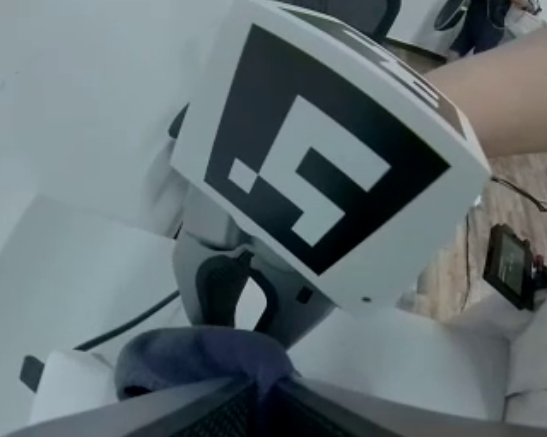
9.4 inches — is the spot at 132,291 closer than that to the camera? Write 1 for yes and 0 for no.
0
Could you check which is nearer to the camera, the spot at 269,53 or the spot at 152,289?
spot at 269,53
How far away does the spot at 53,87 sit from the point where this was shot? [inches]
17.2
